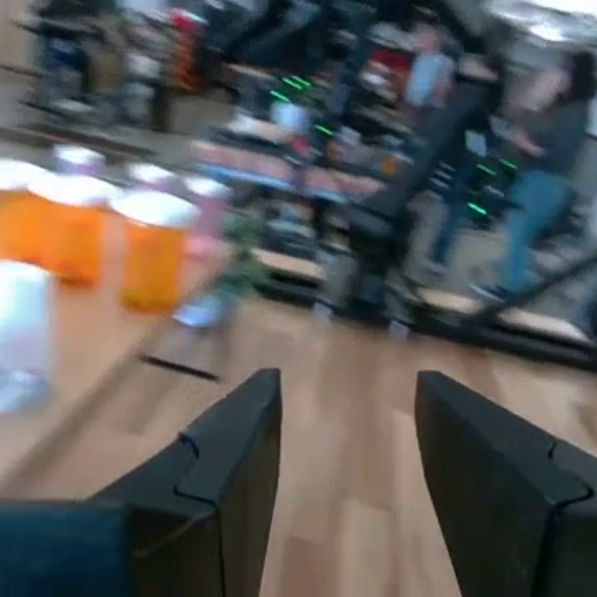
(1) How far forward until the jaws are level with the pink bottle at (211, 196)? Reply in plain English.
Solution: The forward distance from the fingertips along the approach axis to the pink bottle at (211, 196) is 349 millimeters.
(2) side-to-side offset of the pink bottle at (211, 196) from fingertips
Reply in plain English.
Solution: The lateral shift required before the jaws line up with the pink bottle at (211, 196) is 92 millimeters left.
